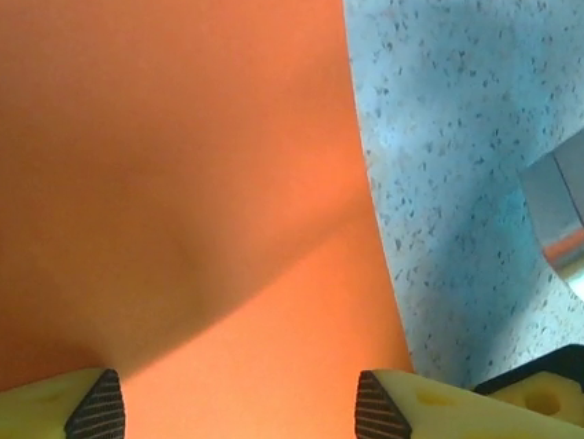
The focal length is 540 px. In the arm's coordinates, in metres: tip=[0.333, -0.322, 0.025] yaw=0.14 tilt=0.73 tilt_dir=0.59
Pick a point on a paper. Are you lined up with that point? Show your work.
Paper: pixel (92, 114)
Where the gripper would land if lowered vertically: (190, 361)
Gap right in the picture ≈ -0.018 m
Gap up in the picture ≈ 0.048 m
Picture right, in the arm's axes = (cos(yaw), sin(yaw)) = (cos(0.14), sin(0.14)) = (0.990, 0.140)
Picture up, in the arm's axes = (-sin(yaw), cos(yaw)) = (-0.140, 0.990)
Move = gap right × picture right + gap up × picture up = -0.018 × (0.990, 0.140) + 0.048 × (-0.140, 0.990) = (-0.025, 0.045) m
Target = tip + move = (0.333, -0.322) + (-0.025, 0.045) = (0.308, -0.277) m
Distance to move = √((-0.025)² + 0.045²) = 0.051 m
Lined up (within 0.02 m)? 0.051 ≥ 0.02, so no
